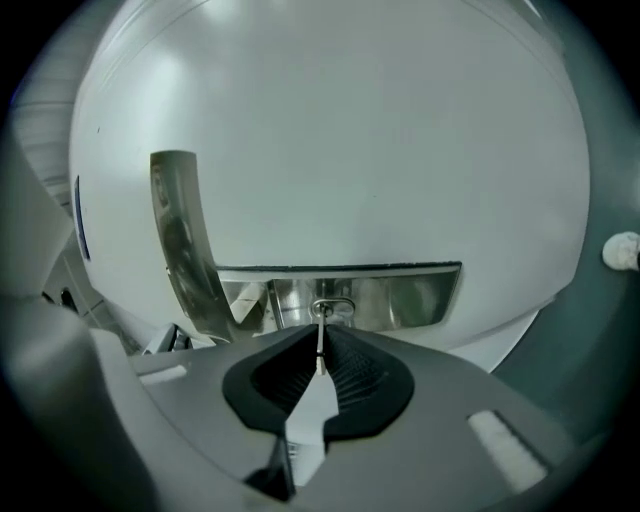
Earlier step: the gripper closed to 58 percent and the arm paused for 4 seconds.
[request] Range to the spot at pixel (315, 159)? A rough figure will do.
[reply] 4 inches from the camera.
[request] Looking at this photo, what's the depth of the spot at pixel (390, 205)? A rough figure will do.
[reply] Somewhere near 4 inches.
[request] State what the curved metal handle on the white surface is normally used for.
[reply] It is normally gripped to pull or push something open or closed.
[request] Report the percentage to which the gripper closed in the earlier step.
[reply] 58 percent
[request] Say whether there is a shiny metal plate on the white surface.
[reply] Yes, there is a shiny metal plate on the white surface.
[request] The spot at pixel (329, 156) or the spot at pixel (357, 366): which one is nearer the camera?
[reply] The spot at pixel (357, 366) is the nearer one.
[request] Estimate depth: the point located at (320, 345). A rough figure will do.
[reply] Approximately 4 inches.
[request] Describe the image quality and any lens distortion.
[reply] Slightly soft, with strong fisheye distortion and dark corners
